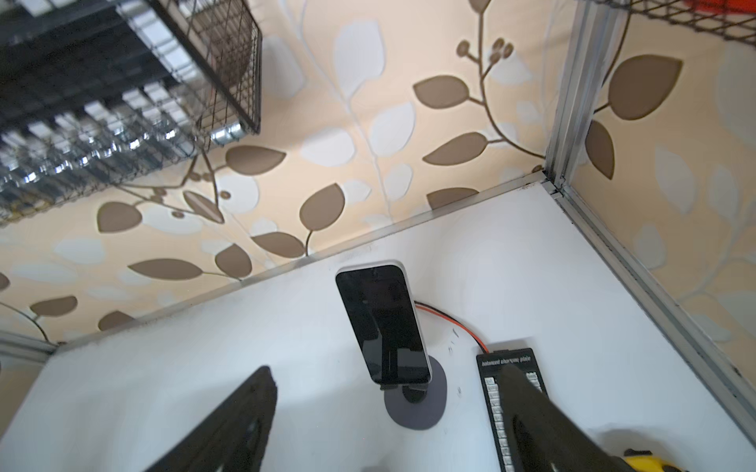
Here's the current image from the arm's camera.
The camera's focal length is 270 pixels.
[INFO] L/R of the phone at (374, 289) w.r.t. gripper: Left.
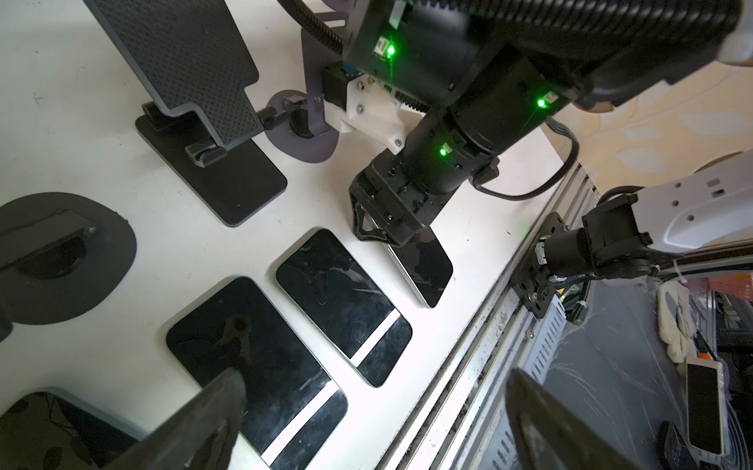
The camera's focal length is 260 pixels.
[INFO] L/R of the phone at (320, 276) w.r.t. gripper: Left.
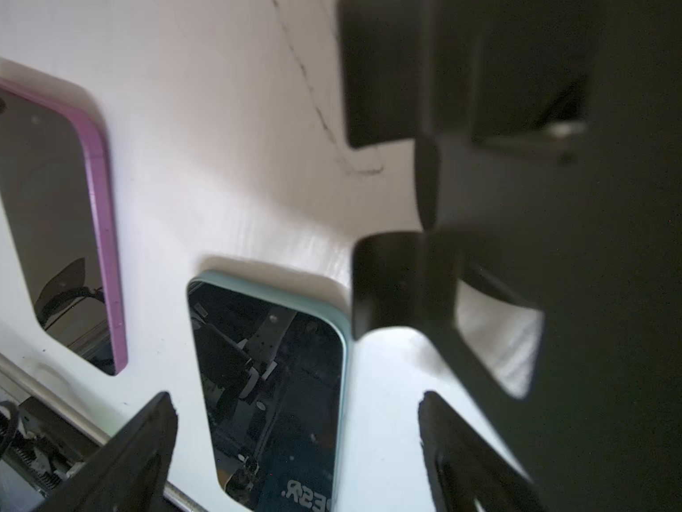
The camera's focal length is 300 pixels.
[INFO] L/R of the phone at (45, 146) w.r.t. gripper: Left.
